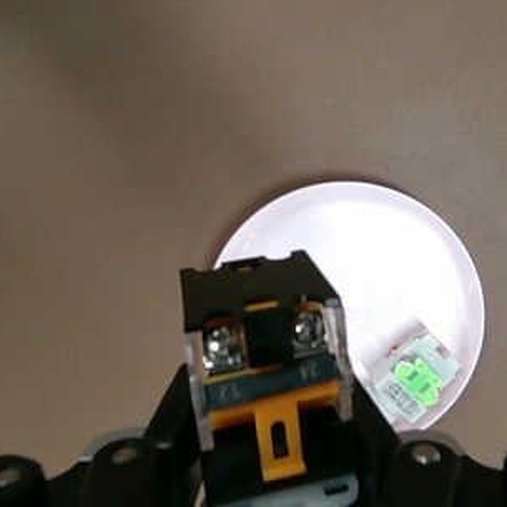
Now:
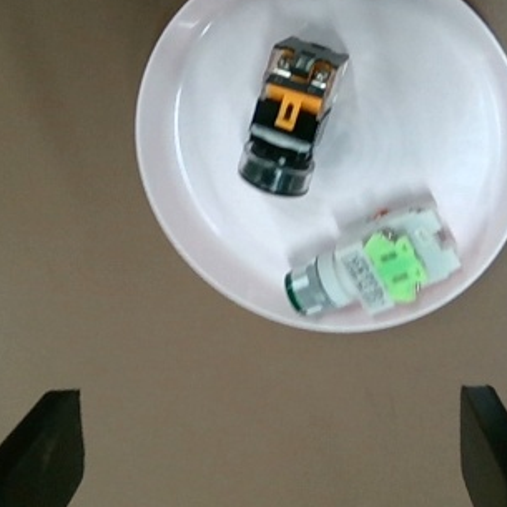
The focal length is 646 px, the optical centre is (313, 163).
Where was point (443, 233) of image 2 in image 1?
[440, 347]
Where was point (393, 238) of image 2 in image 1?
[411, 361]
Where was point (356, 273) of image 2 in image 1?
[394, 395]
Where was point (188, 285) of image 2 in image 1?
hidden
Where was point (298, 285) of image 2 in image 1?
hidden
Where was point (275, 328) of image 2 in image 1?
hidden
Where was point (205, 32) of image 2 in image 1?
hidden
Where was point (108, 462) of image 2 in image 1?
out of view
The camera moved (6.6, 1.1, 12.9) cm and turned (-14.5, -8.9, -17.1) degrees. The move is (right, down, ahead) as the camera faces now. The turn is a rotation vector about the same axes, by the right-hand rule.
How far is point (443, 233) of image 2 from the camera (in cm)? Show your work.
In image 1: (440, 347)
Lens distortion: small
Corrected for the turn = (440, 347) rotated by (14.5, 8.9, 17.1) degrees = (503, 228)
Shift in x = 503 − 443 = 60 px
Pixels from centre = 503 − 313 = 190 px
Depth = (focal length × move right − pixels from centre × move ahead) ÷ shift = (646 × 6.6 − 190 × 12.9) ÷ 60 = (4263.6 − 2451) ÷ 60 = 1812.6 ÷ 60 = 30.2 cm
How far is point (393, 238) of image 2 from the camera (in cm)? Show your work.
In image 1: (411, 361)
Lens distortion: small
Corrected for the turn = (411, 361) rotated by (14.5, 8.9, 17.1) degrees = (470, 231)
Shift in x = 470 − 393 = 77 px
Pixels from centre = 470 − 313 = 157 px
Depth = (focal length × move right − pixels from centre × move ahead) ÷ shift = (646 × 6.6 − 157 × 12.9) ÷ 77 = (4263.6 − 2025.3) ÷ 77 = 2238.3 ÷ 77 = 29.1 cm
